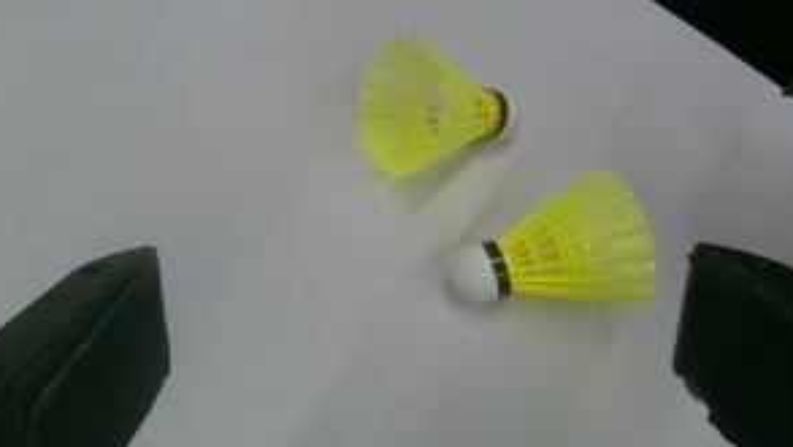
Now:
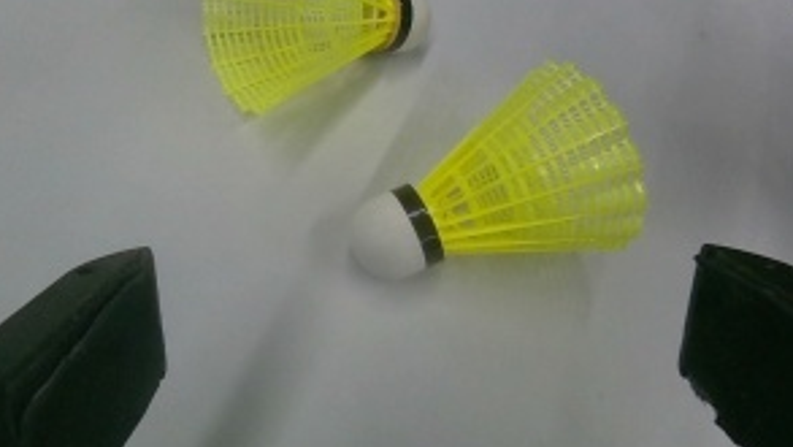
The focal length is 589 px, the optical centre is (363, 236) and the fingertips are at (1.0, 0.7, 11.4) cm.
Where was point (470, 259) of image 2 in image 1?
[529, 297]
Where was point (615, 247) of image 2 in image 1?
[633, 303]
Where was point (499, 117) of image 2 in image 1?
[560, 203]
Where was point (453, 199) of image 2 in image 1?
[522, 255]
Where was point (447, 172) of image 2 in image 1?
[520, 236]
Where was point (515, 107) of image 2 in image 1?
[572, 198]
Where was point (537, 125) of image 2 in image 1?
[586, 213]
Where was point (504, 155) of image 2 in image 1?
[561, 231]
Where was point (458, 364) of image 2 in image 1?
[511, 369]
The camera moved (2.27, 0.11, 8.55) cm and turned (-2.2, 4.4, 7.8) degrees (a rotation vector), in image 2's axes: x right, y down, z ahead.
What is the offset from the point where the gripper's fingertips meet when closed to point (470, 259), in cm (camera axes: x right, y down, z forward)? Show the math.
In image 1: (529, 297)
Lens distortion: small, but there's too little parallax to triangulate reliably
Depth by eye: about 20.0 cm
Right of the camera = (x - centre x) * depth / focal length = (470 - 363) * 20.0 / 589 = 3.6 cm
Down from the camera = (y - centre y) * depth / focal length = (259 - 236) * 20.0 / 589 = 0.8 cm
Offset = (right, down, depth) - fingertips = (3.6, 0.8, 20.0) - (1.0, 0.7, 11.4) = (2.6, 0.1, 8.6) cm
Between the fingers? no
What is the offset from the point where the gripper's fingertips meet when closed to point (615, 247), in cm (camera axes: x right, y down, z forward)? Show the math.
In image 1: (633, 303)
Lens distortion: small
Without the rotation = (633, 303) rotated by (2.2, -4.4, -7.8) degrees = (584, 246)
Disparity in x = 584 - 615 = -31 px
Pixels from centre = 584 - 363 = 221 px
Depth = (focal length * move right - pixels from centre * move ahead) / disparity = (589 * 2.27 - 221 * 8.55) / (-31) = (1337.03 - 1889.55) / (-31) = -552.52 / (-31) = 17.8 cm
Right of the camera = (x - centre x) * depth / focal length = (615 - 363) * 17.8 / 589 = 7.6 cm
Down from the camera = (y - centre y) * depth / focal length = (247 - 236) * 17.8 / 589 = 0.3 cm
Offset = (right, down, depth) - fingertips = (7.6, 0.3, 17.8) - (1.0, 0.7, 11.4) = (6.6, -0.4, 6.4) cm
Between the fingers? no
